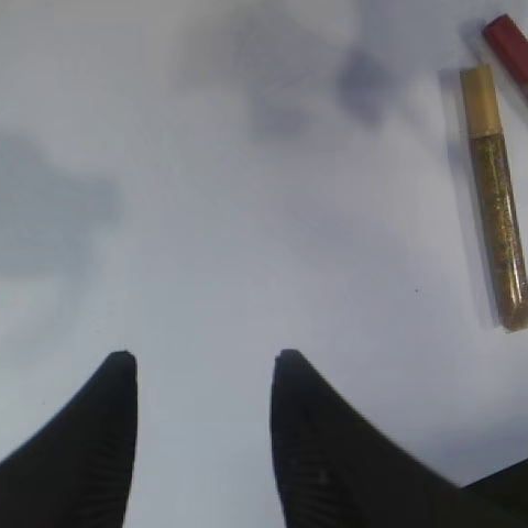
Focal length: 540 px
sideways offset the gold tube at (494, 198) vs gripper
13.9 centimeters to the right
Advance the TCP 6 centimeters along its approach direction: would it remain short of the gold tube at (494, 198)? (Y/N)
Y
